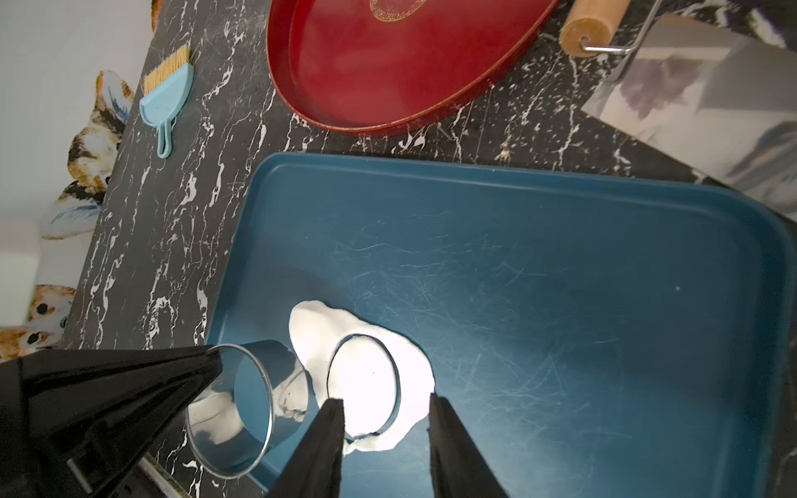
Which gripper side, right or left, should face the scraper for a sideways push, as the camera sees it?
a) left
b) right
b
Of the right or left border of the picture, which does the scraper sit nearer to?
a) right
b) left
a
